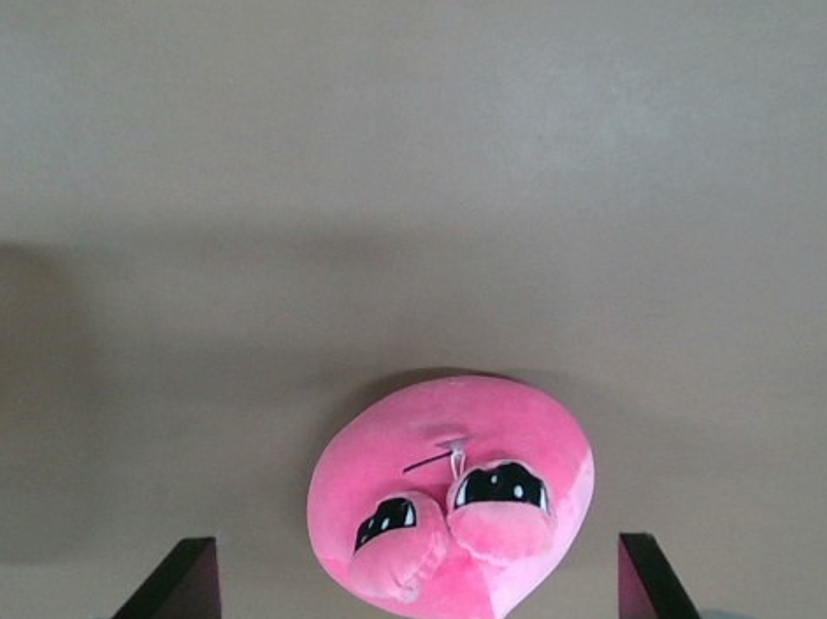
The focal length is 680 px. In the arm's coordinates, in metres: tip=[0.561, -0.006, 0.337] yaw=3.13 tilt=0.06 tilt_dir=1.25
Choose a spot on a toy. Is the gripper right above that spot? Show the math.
Toy: at (452, 518)
Where the gripper would land: (453, 301)
Gap right in the image ≈ 0.002 m
Gap up in the image ≈ -0.083 m
Image right, in the arm's axes = (cos(yaw), sin(yaw)) = (cos(3.13), sin(3.13)) = (-1.000, 0.012)
Image up, in the arm's axes = (-sin(yaw), cos(yaw)) = (-0.012, -1.000)
Move = gap right · image right + gap up · image up = 0.002 · (-1.000, 0.012) + (-0.083) · (-0.012, -1.000) = (-0.001, 0.083) m
Target = tip + move = (0.561, -0.006) + (-0.001, 0.083) = (0.560, 0.077) m
Distance to move = √((-0.001)² + 0.083²) = 0.083 m
Lined up (within 0.02 m)? 0.083 ≥ 0.02, so no
